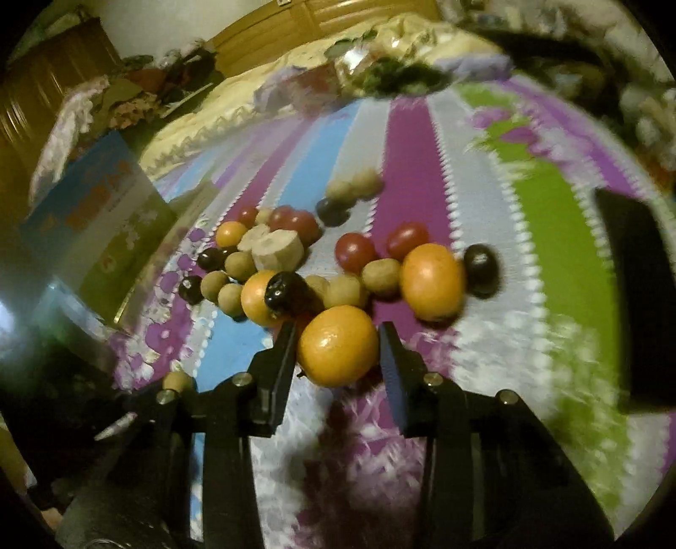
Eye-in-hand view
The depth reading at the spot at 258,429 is 66 mm.
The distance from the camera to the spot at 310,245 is 208 mm.
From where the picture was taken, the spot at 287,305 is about 133 mm away.
